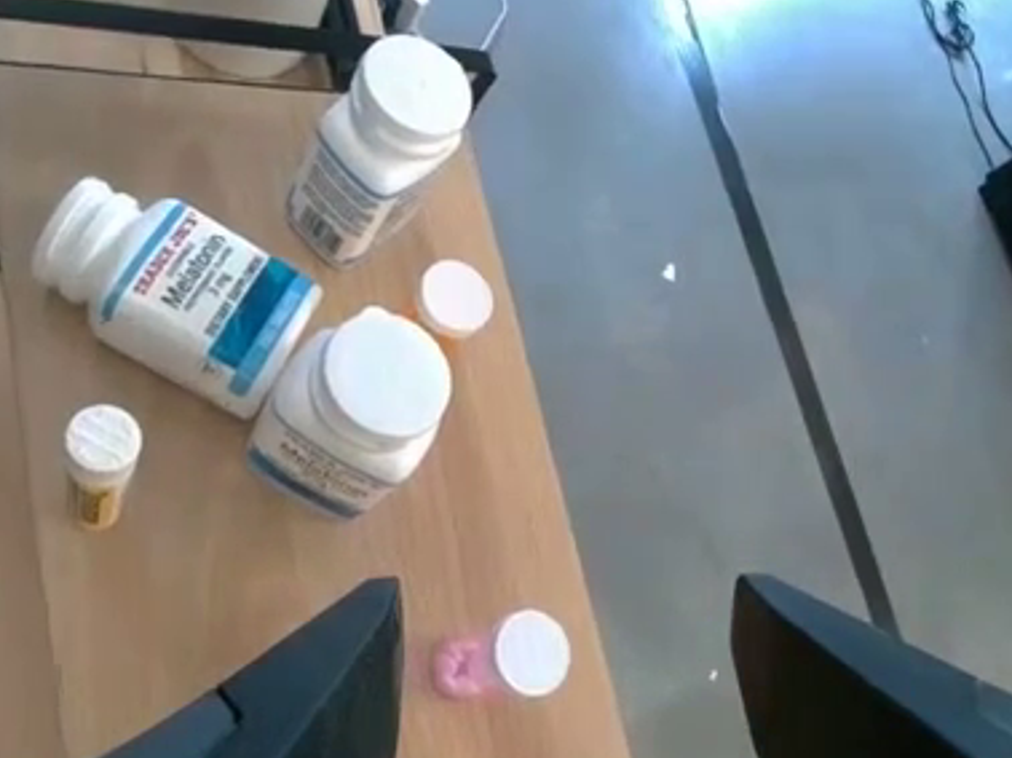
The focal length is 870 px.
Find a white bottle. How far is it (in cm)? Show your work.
Position in the image: (199, 304)
Endpoints: (130, 354), (209, 217)
Size in pixels = √((209 - 130)² + (354 - 217)²) = 158 px
True size ≈ 5.3 cm
Depth = focal length × true size / size in pixels = 870 × 5.3 / 158 = 29.2 cm
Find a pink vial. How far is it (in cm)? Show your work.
Position in the image: (515, 660)
Endpoints: (500, 626), (503, 695)
Size in pixels = √((503 - 500)² + (695 - 626)²) = 69 px
True size ≈ 2.2 cm
Depth = focal length × true size / size in pixels = 870 × 2.2 / 69 = 27.7 cm
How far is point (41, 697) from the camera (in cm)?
39.1
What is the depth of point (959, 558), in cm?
197.2
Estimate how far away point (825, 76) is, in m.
2.35
